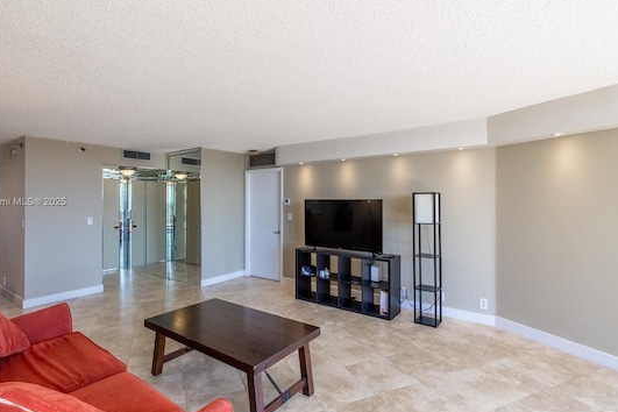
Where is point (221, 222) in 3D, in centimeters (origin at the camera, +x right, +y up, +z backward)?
(-156, -30, -576)

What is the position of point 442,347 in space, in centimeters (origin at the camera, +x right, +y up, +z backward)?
(133, -142, -340)

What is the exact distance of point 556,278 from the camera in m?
3.50

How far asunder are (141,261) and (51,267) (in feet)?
8.43

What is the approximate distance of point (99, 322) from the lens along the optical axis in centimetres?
377

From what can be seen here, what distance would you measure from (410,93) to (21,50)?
2.79m

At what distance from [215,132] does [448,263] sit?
3430 mm

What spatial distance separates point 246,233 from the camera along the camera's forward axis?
622 centimetres

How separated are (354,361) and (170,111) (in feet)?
9.81

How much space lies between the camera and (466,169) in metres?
4.15

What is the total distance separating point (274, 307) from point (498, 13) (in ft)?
13.0

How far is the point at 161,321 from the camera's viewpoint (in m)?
2.66

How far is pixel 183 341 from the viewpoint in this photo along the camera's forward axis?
2.36 m

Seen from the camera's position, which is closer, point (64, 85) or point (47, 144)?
point (64, 85)

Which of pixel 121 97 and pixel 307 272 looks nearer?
pixel 121 97

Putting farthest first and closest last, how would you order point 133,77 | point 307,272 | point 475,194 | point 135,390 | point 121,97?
point 307,272
point 475,194
point 121,97
point 133,77
point 135,390

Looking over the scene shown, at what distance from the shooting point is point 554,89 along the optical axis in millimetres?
2808

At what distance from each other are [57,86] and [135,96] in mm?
560

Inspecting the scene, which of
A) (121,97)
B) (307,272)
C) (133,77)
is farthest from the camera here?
(307,272)

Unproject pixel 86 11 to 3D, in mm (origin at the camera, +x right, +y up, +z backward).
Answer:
(-1074, 940, -1514)

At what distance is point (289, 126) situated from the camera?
158 inches

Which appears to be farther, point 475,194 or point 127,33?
point 475,194

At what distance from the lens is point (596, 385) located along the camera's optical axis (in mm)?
2789
